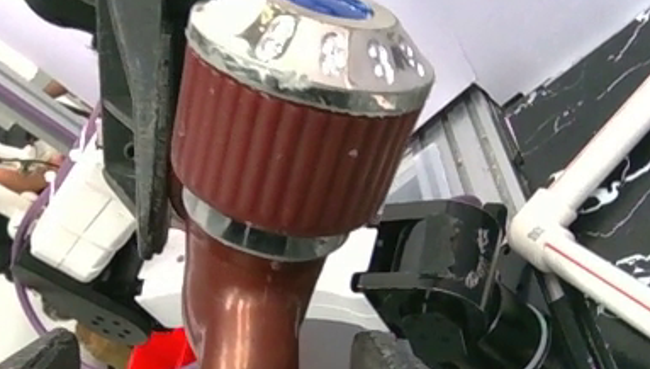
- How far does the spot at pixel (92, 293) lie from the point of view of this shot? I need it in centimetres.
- 52.0cm.
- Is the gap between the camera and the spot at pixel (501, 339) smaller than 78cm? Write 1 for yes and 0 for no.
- 1
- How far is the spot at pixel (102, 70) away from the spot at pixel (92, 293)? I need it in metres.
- 0.334m.
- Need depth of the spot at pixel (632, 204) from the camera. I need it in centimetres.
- 53.4cm.
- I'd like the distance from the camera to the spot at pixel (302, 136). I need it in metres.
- 0.104m.
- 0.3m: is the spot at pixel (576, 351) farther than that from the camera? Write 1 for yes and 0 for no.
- 1
